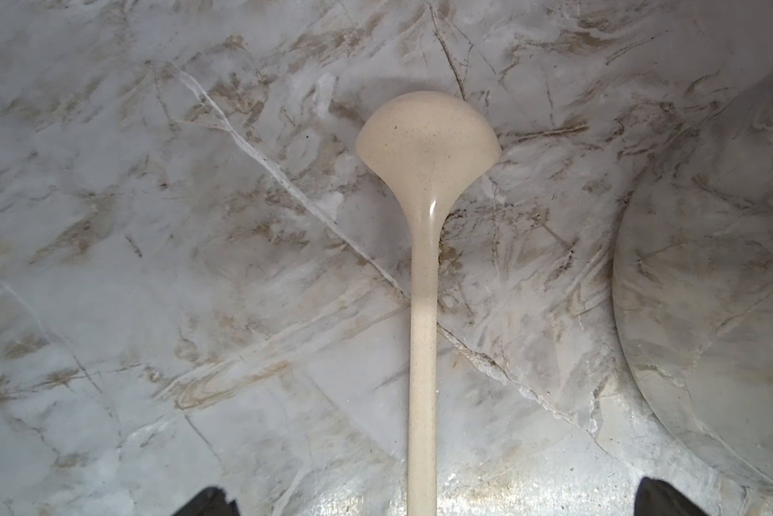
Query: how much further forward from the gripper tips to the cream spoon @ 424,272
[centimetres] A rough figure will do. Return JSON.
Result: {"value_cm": 15}
